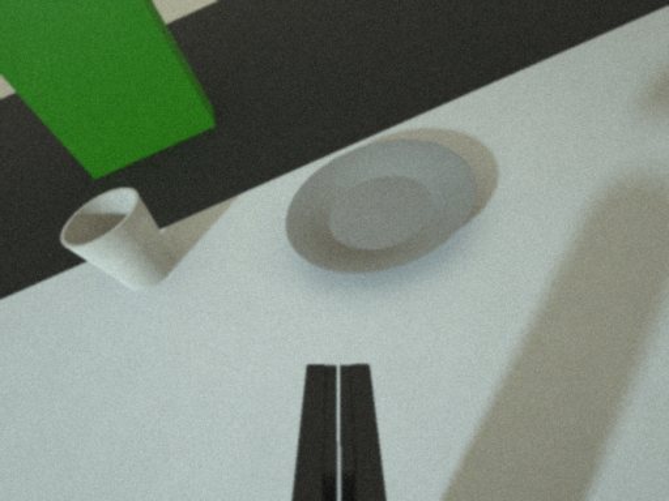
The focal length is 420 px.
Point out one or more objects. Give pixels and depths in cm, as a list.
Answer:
- plate (380, 206): 37.7 cm
- cup (126, 244): 36.3 cm

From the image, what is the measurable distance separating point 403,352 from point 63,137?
84.89 inches

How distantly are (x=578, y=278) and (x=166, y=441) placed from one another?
29.7 cm

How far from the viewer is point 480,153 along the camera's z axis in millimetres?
390

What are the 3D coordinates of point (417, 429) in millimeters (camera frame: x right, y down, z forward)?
(48, 104, 246)

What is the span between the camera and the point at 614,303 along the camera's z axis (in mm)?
259

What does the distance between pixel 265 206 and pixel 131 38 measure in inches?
67.85

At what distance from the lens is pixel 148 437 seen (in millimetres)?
297

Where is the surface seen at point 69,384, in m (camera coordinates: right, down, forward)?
(-0.222, 0.112, 0.355)

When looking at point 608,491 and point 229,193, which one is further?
point 229,193

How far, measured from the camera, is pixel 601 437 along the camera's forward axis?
216mm

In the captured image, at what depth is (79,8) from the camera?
1.63 m

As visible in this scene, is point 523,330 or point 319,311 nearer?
point 523,330

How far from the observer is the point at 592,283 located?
27.2 cm

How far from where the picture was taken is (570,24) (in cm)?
169.1

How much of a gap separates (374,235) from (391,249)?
0.03m

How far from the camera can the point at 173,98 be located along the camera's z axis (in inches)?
76.25

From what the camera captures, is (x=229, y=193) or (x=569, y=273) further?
(x=229, y=193)
